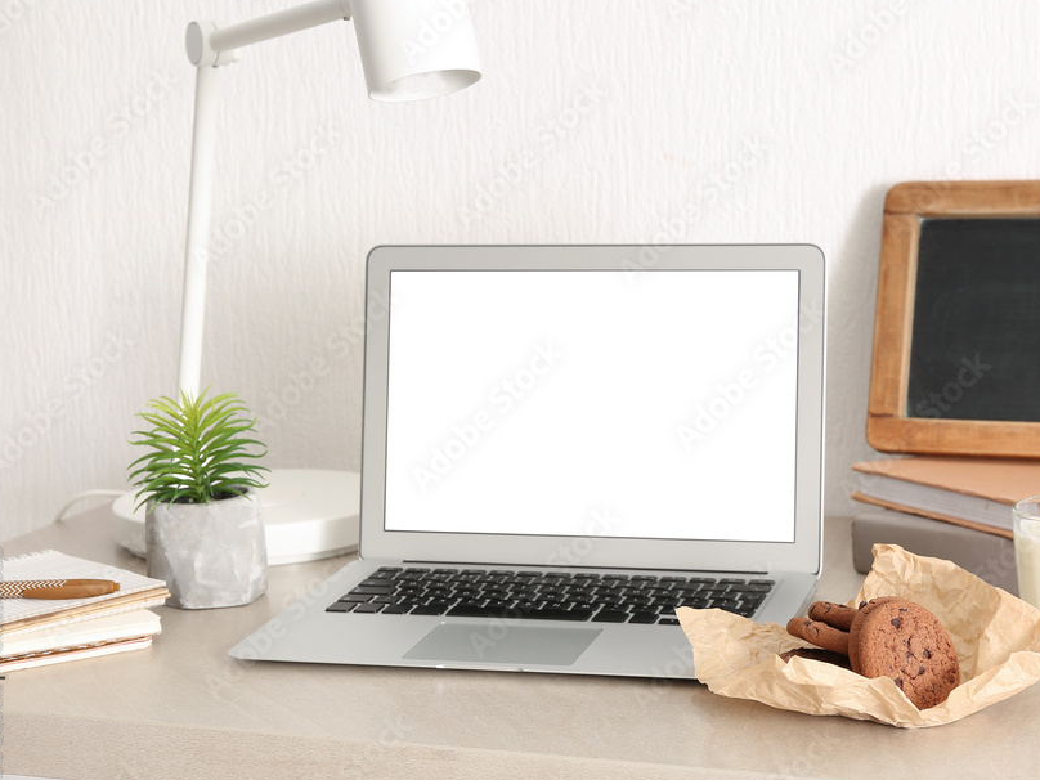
Prompt: Estimate the physical length of the laptop keyboard seen at (546, 594) from the picture.
Response: Roughly 28.1 centimetres

Prompt: I need the width of the notebook seen at (575, 456).
Response: Roughly 32.9 centimetres

Prompt: What's the actual width across the concrete plant pot seen at (209, 551)?
Response: Roughly 7.8 centimetres

